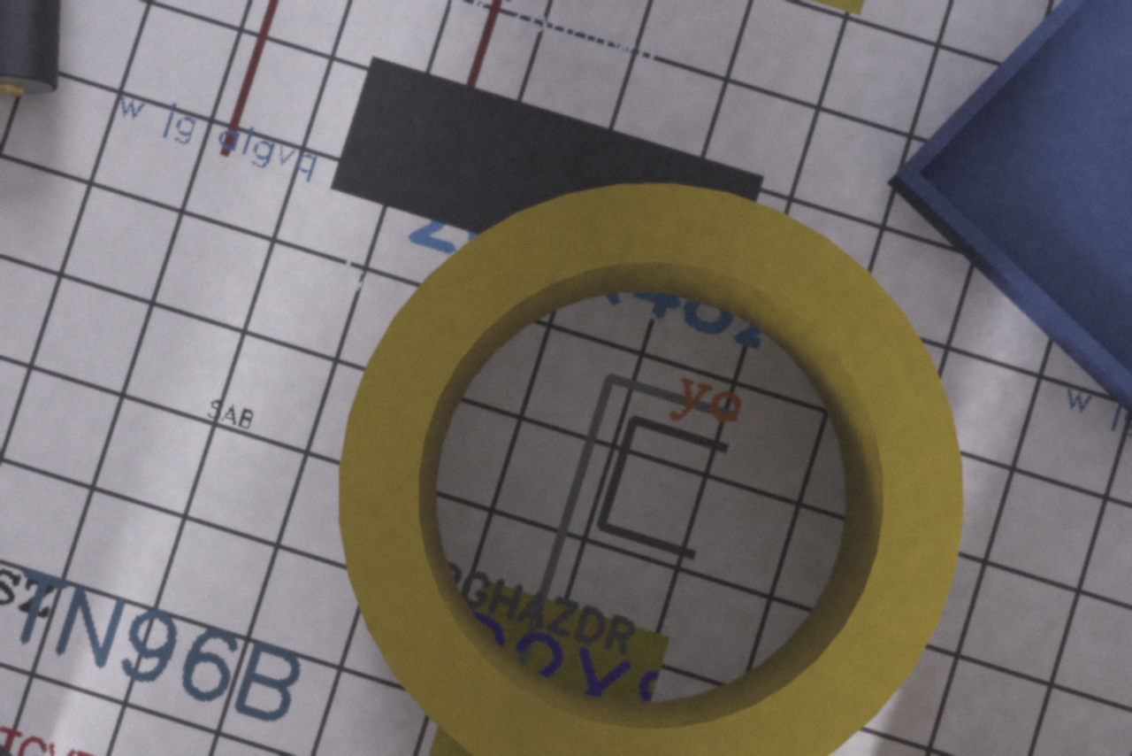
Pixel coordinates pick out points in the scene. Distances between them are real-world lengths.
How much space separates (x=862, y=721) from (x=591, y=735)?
0.044 meters

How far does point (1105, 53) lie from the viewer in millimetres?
395

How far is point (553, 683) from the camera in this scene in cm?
38.7

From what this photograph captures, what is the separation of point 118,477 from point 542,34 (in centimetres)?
11.4

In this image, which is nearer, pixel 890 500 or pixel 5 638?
pixel 890 500

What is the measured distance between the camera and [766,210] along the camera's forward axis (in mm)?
348

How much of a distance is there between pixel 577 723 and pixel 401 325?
7.1 cm

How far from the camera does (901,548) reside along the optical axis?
34.5 centimetres

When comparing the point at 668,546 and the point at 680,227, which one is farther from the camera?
the point at 668,546

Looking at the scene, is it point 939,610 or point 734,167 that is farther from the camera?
point 734,167

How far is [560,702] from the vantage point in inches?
14.04

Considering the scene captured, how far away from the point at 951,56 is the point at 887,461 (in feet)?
0.305

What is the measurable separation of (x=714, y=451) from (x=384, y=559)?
0.077 metres

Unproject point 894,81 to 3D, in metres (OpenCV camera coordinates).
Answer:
(0.062, -0.056, 0.398)

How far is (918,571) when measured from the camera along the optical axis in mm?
345

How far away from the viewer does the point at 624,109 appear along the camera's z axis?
1.305 feet

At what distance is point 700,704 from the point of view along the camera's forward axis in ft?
1.223

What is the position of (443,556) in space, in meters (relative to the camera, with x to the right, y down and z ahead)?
(-0.022, 0.033, 0.387)

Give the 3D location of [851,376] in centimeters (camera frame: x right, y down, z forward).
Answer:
(4.7, 0.0, 34.7)

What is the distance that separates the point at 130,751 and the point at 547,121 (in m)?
0.140

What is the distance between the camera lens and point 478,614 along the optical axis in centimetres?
39.2
